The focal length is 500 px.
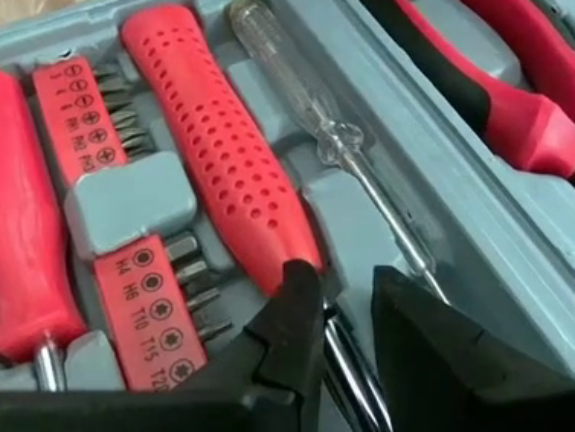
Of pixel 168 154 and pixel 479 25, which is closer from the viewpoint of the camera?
pixel 168 154

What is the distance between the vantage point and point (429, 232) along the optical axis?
0.118 m

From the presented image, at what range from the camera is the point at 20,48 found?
14.5 cm

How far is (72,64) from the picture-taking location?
141 mm

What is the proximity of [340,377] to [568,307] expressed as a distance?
0.170ft

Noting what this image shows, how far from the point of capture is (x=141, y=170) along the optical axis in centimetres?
12.2

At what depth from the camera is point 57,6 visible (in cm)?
19.3

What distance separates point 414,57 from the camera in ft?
0.464

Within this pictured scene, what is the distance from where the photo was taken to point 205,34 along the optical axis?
0.155 meters

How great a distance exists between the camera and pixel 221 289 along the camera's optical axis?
116mm

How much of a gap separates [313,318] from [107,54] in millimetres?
112

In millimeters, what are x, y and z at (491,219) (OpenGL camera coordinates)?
(48, -1, -114)

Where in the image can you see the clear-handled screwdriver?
[328, 145]

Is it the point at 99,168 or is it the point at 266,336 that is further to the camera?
the point at 99,168

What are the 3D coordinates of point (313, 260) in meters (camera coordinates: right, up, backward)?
(0.006, -0.010, -0.112)

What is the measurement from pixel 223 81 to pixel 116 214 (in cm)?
4.7

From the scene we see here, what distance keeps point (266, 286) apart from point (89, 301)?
0.041 m

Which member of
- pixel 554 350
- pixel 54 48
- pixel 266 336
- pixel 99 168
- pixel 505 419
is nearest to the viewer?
pixel 505 419
